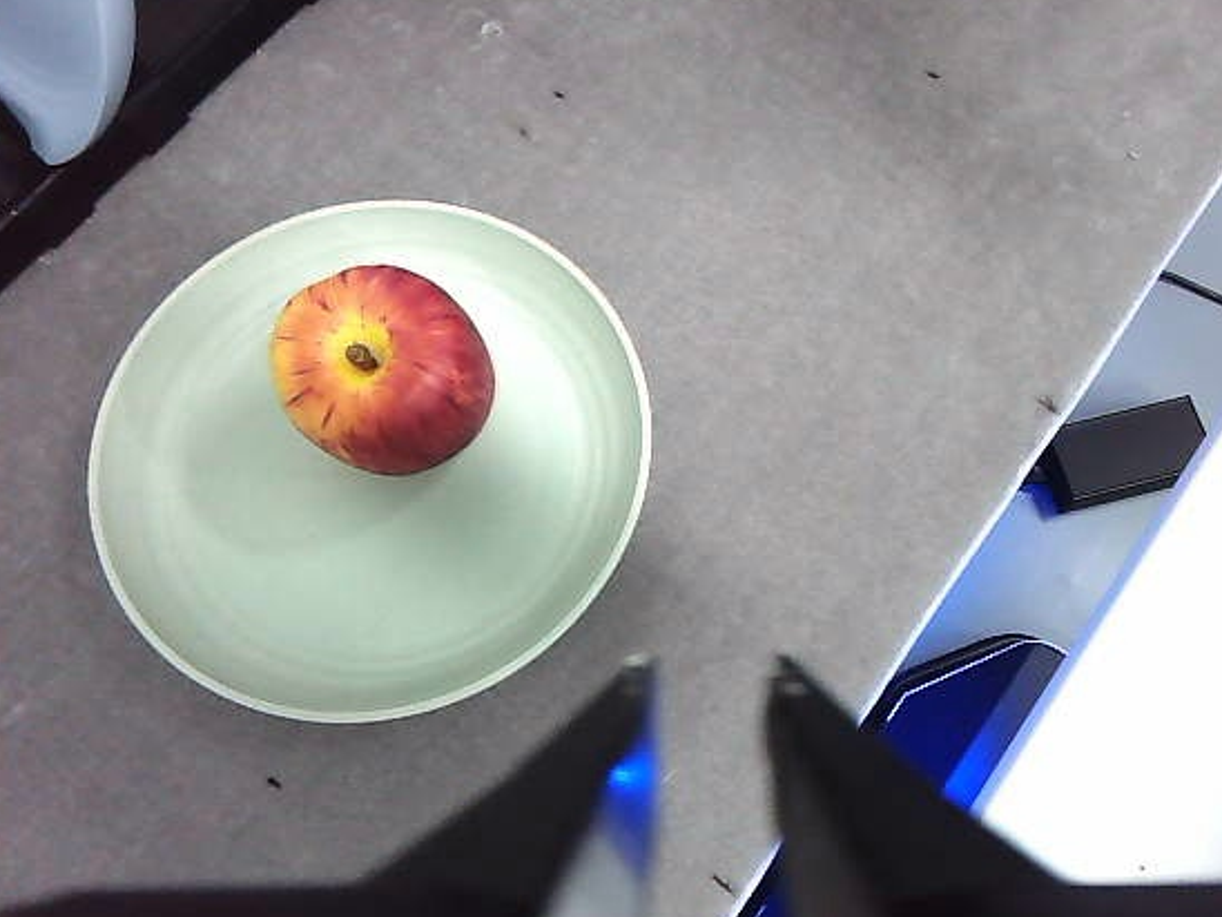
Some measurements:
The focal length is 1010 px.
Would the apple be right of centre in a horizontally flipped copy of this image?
Yes.
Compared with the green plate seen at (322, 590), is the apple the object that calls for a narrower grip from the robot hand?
Yes.
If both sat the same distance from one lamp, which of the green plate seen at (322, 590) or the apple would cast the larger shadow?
The green plate.
